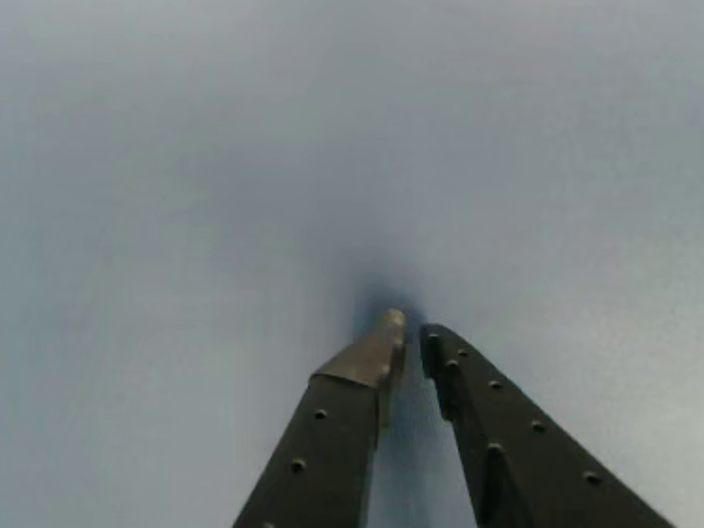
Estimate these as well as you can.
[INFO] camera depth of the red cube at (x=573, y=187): No red cube in view.
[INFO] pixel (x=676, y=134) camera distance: 12.1 cm.
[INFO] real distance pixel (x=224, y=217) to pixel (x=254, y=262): 1.5 cm.
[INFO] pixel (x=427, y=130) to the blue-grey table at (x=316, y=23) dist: 4.3 cm.
